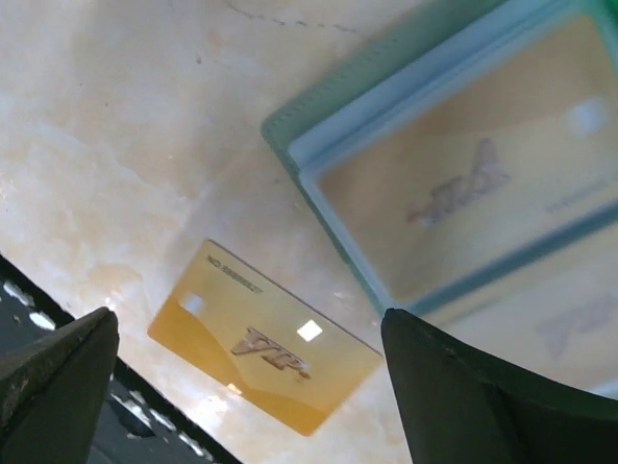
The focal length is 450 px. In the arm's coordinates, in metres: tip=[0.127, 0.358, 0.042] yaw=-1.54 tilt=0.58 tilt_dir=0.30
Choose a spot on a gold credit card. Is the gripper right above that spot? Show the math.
Gold credit card: pixel (231, 322)
Spot straight below the gripper: (265, 283)
Error right in the picture ≈ -0.014 m
Error up in the picture ≈ -0.019 m
Picture right, in the arm's axes = (cos(yaw), sin(yaw)) = (cos(-1.54), sin(-1.54)) = (0.031, -1.000)
Picture up, in the arm's axes = (-sin(yaw), cos(yaw)) = (1.000, 0.031)
Move = error right * picture right + error up * picture up = -0.014 * (0.031, -1.000) + (-0.019) * (1.000, 0.031) = (-0.019, 0.013) m
New position = tip + move = (0.127, 0.358) + (-0.019, 0.013) = (0.108, 0.371) m
Distance to move = sqrt((-0.019)^2 + 0.013^2) = 0.023 m
Lined up (within 0.02 m)? 0.023 >= 0.02, so no
